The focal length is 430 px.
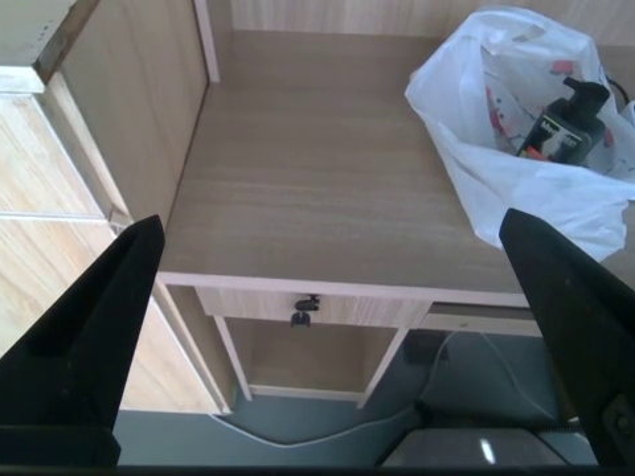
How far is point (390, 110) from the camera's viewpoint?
62.6cm

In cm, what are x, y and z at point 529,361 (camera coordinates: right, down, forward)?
(52.6, 31.0, 114.3)

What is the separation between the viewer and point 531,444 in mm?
1039

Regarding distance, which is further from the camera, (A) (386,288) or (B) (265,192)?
(B) (265,192)

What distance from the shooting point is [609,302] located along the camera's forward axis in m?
0.091

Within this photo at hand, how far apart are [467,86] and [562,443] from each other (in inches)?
34.90

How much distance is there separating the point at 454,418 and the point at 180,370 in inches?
27.02

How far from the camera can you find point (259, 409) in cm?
103.9

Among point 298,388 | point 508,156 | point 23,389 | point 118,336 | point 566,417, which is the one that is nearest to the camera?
point 23,389

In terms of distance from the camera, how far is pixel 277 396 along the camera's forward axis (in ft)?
3.466

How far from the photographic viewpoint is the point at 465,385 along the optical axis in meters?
1.101

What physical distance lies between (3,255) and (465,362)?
103.1 centimetres

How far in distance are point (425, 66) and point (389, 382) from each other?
30.96 inches

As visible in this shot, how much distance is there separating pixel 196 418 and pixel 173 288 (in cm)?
63.1

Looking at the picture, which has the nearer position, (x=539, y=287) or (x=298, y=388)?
(x=539, y=287)

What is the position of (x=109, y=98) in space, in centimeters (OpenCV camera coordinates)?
(-16.2, -10.8, 33.4)

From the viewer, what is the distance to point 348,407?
1.055 meters

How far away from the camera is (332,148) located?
0.576 meters

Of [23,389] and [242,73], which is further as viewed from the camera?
[242,73]

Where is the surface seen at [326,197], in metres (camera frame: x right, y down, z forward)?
(0.007, -0.047, 0.529)

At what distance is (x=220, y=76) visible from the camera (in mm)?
635

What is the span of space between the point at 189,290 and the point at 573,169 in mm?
453

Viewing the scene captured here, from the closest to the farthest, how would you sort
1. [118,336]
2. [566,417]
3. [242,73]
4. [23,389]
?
[23,389]
[118,336]
[242,73]
[566,417]
